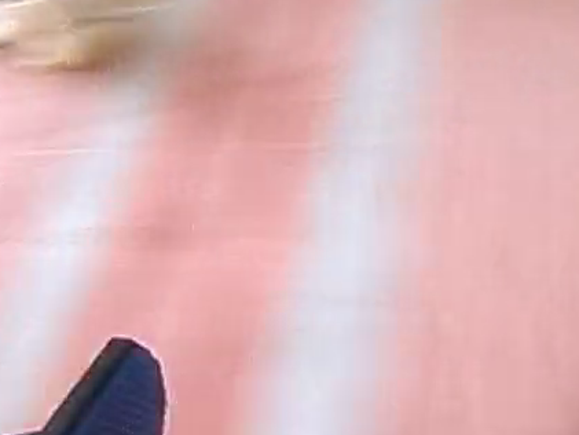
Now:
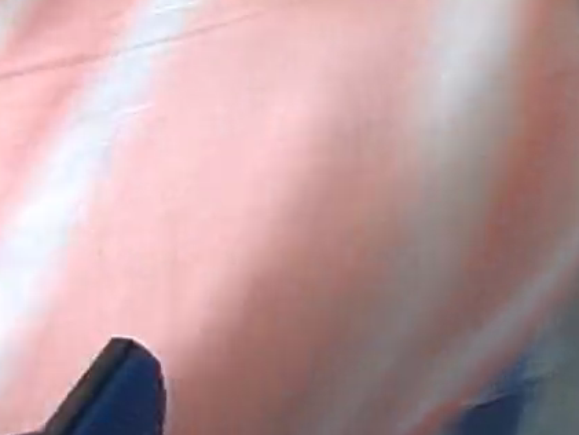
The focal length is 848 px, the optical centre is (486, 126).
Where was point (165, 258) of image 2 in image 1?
[517, 313]
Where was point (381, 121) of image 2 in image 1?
out of view
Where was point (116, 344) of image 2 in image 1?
on the gripper
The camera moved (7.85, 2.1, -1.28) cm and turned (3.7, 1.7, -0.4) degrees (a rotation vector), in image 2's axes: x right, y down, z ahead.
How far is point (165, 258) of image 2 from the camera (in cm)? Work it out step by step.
In image 1: (517, 313)
Lens distortion: too large to triangulate
Depth by eye ≈ 19.2 cm
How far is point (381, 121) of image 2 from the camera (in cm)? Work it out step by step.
In image 1: out of view, so can't triangulate
Depth by eye ≈ 23.2 cm
